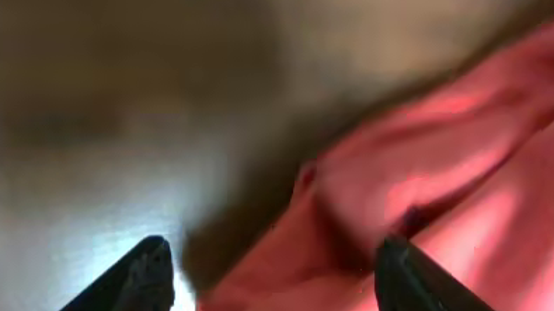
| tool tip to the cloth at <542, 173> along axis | 5.3 cm |
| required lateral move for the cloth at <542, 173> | right |
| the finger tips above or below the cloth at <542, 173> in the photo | below |
